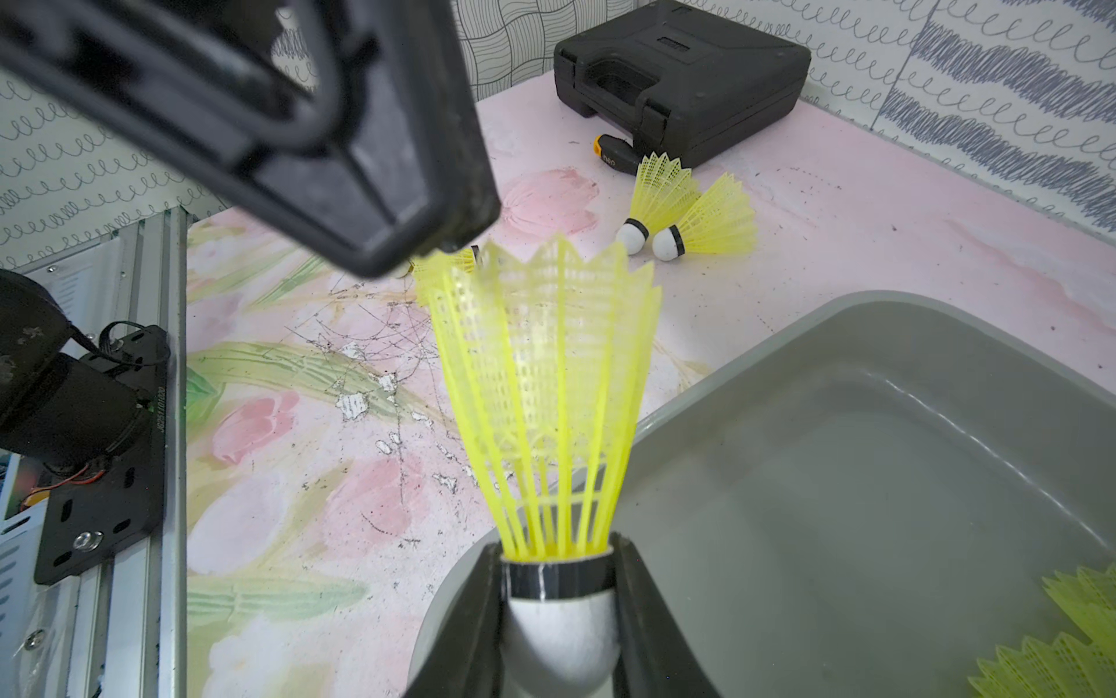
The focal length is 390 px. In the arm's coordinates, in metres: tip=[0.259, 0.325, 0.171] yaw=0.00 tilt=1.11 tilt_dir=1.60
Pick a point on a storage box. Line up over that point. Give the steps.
Storage box: pixel (846, 483)
Where the gripper would land: (555, 564)
Offset right in the image ≈ 0.166 m
Offset up in the image ≈ 0.062 m
Image right, in the arm's axes = (cos(yaw), sin(yaw)) = (cos(0.00), sin(0.00)) = (1.000, 0.000)
Image up, in the arm's axes = (-sin(yaw), cos(yaw)) = (0.000, 1.000)
Move = offset right × image right + offset up × image up = 0.166 × (1.000, 0.000) + 0.062 × (0.000, 1.000) = (0.166, 0.062) m
Goal = tip + move = (0.259, 0.325) + (0.166, 0.062) = (0.425, 0.387) m
Length of the move = √(0.166² + 0.062²) = 0.177 m
Lined up before moving (within 0.02 m)? 0.177 ≥ 0.02, so no
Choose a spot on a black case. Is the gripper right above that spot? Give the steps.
Black case: pixel (683, 79)
Where the gripper would land: (555, 564)
Offset right in the image ≈ 0.125 m
Offset up in the image ≈ 0.421 m
Image right, in the arm's axes = (cos(yaw), sin(yaw)) = (cos(0.00), sin(0.00)) = (1.000, 0.000)
Image up, in the arm's axes = (-sin(yaw), cos(yaw)) = (0.000, 1.000)
Move = offset right × image right + offset up × image up = 0.125 × (1.000, 0.000) + 0.421 × (0.000, 1.000) = (0.125, 0.421) m
Goal = tip + move = (0.259, 0.325) + (0.125, 0.421) = (0.384, 0.746) m
Length of the move = √(0.125² + 0.421²) = 0.439 m
Lined up (within 0.02 m)? 0.439 ≥ 0.02, so no
